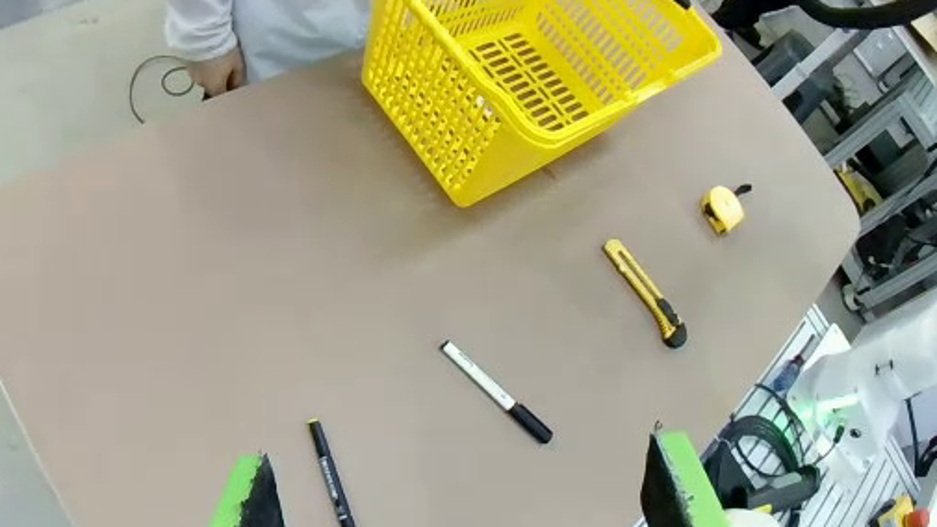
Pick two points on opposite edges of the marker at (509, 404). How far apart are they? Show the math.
Physical size: about 13.9 cm
Opposite edges: (441, 344), (550, 440)
Size in the image = sqrt((550 - 441)^2 + (440 - 344)^2) = 145 px
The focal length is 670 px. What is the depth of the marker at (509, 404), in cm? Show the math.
Distance from the camera = focal length * physical size / size in the image = 670 * 13.9 / 145 = 64.2 cm
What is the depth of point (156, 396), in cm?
51.9
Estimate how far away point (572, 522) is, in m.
0.588
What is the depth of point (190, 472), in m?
0.501
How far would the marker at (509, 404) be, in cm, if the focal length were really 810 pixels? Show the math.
Distance from the camera = focal length * physical size / size in the image = 810 * 13.9 / 145 = 77.6 cm
